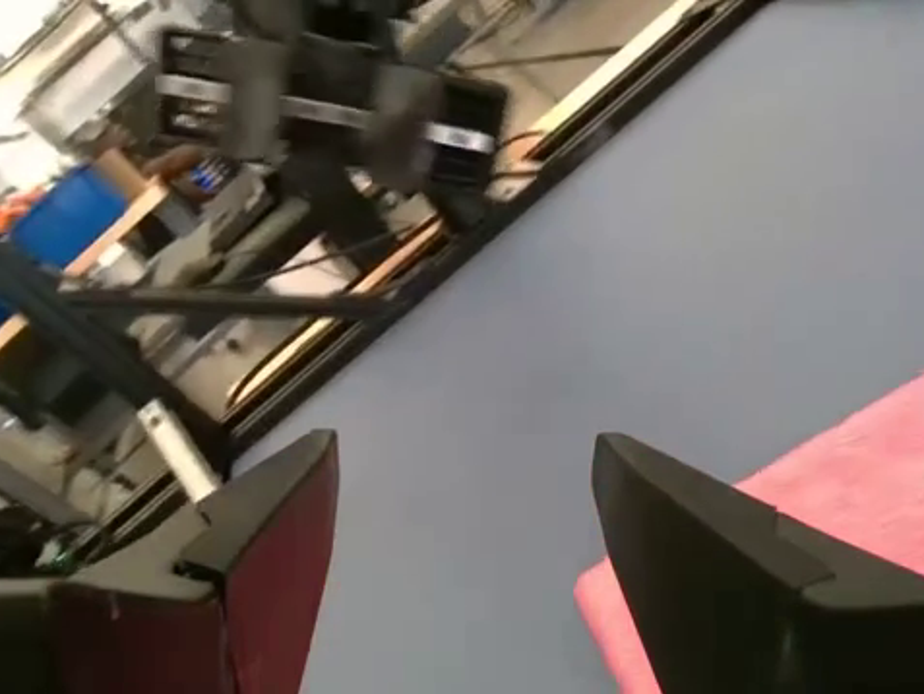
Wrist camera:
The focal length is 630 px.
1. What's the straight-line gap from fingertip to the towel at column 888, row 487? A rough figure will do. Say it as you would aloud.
twenty-four centimetres
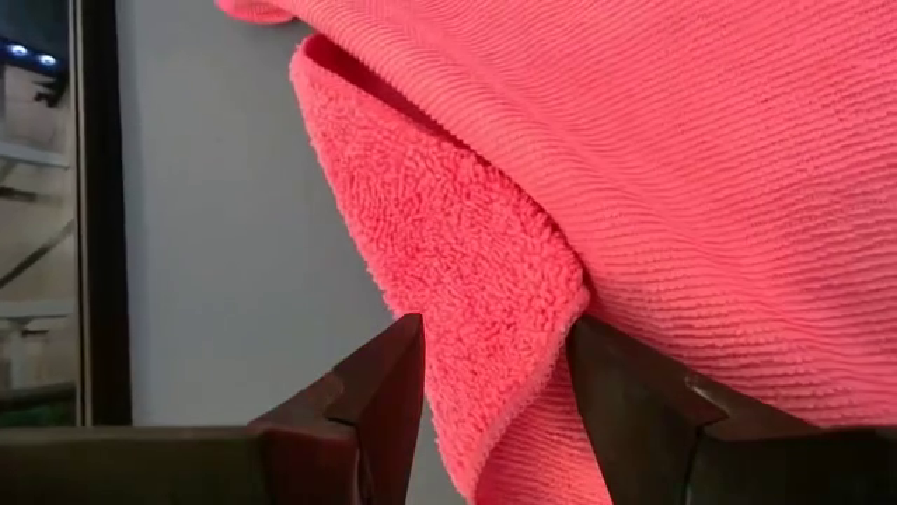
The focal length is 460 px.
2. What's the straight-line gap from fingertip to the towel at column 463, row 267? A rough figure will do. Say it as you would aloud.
two centimetres
